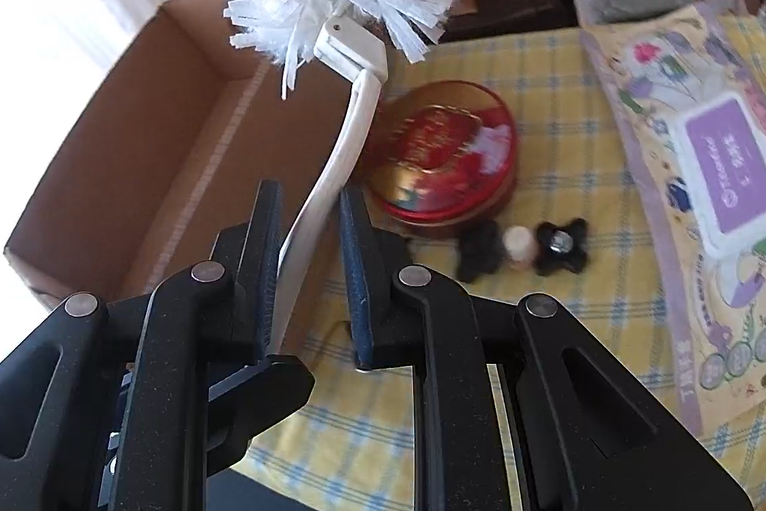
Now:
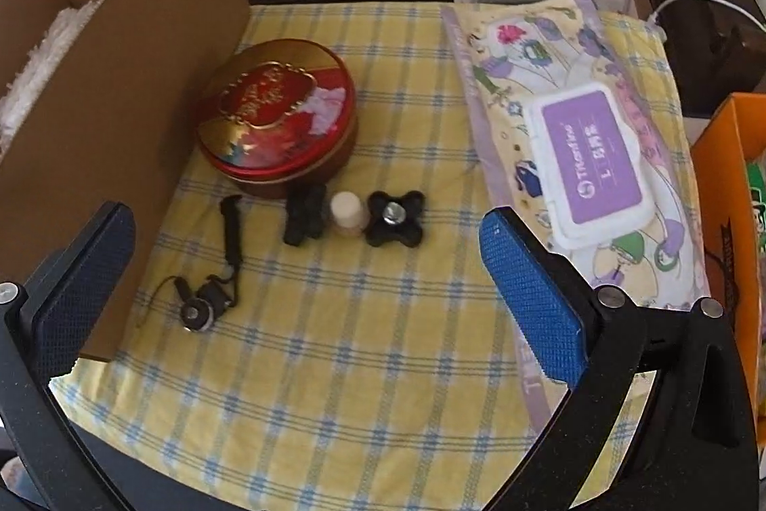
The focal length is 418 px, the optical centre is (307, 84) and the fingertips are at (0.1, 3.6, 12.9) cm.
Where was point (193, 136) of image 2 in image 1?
[361, 184]
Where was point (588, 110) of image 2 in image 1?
[725, 120]
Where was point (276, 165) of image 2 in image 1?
[450, 207]
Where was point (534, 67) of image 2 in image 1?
[672, 83]
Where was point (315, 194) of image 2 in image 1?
[488, 231]
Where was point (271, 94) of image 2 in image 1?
[439, 138]
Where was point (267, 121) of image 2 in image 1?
[437, 164]
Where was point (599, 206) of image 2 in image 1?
[742, 213]
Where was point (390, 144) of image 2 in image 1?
[550, 174]
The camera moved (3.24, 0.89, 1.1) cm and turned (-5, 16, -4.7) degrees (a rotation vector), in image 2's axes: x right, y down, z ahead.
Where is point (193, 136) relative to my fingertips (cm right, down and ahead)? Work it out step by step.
Match in image 1: (361, 184)
Lens distortion: too large to triangulate
Depth by eye ~ 32.2 cm
Right of the camera ~ -9.1 cm
Down from the camera ~ 4.1 cm
Offset = (right, down, depth) - fingertips = (-9.1, 4.1, 32.2) - (0.1, 3.6, 12.9) = (-9.2, 0.5, 19.3) cm
Would the fingertips close on that exact spot? no
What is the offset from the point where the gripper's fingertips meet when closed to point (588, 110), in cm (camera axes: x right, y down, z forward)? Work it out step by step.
Match in image 1: (725, 120)
Lens distortion: too large to triangulate
Depth by eye ~ 23.1 cm
Right of the camera ~ 18.6 cm
Down from the camera ~ 1.7 cm
Offset = (right, down, depth) - fingertips = (18.6, 1.7, 23.1) - (0.1, 3.6, 12.9) = (18.5, -1.9, 10.2) cm
Would the fingertips close on that exact spot? no
